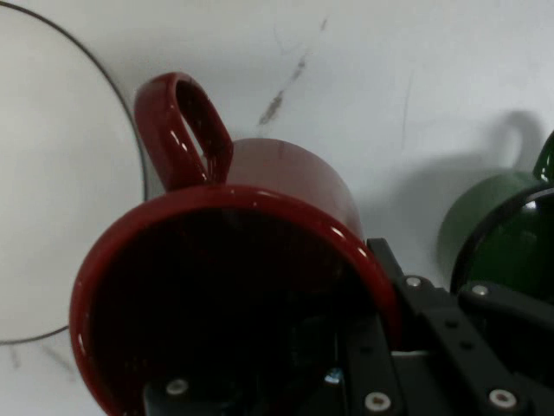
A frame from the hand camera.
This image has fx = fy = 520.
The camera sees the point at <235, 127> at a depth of 28 centimetres.
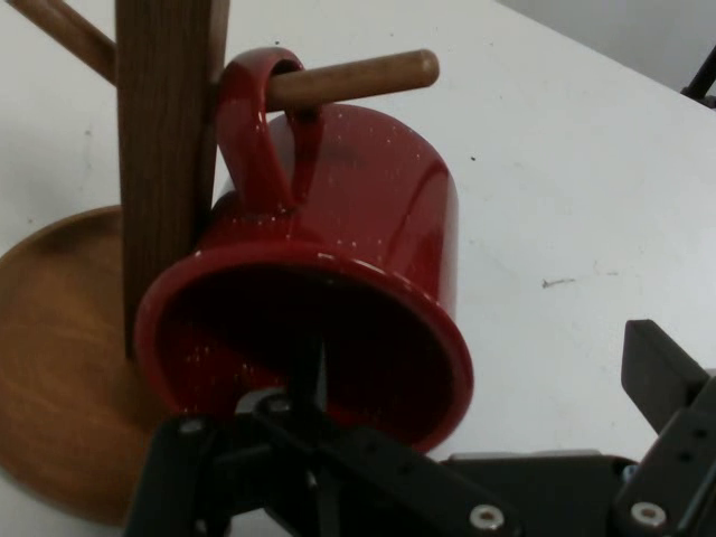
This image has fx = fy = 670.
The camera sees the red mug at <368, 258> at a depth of 18 centimetres.
